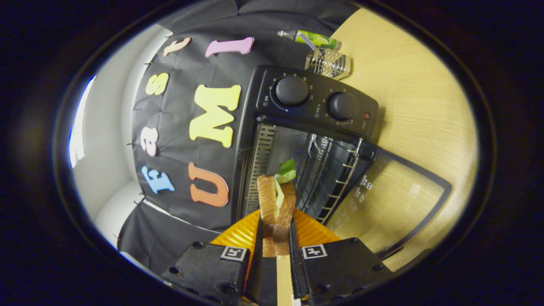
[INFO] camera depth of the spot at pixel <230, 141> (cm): 62.8
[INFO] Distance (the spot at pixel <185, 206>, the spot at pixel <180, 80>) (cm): 94.3
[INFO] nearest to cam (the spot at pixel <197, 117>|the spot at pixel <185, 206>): spot at pixel <197, 117>
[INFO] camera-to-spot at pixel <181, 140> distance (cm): 65.5
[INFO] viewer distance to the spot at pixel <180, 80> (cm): 53.7
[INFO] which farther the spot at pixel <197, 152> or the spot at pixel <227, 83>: spot at pixel <197, 152>
